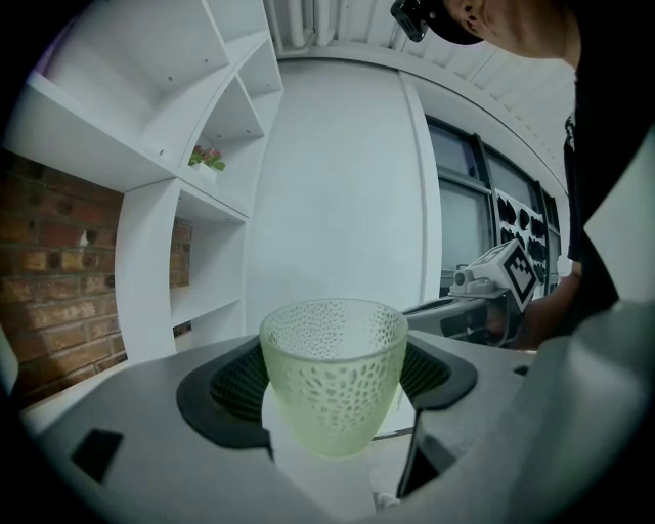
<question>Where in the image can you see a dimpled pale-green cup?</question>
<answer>(x=333, y=385)</answer>
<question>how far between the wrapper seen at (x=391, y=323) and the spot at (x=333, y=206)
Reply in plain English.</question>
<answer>This photo doesn't show any wrapper.</answer>
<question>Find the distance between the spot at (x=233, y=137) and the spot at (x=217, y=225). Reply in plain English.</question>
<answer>distance from the spot at (x=233, y=137) to the spot at (x=217, y=225) is roughly 13.4 in</answer>
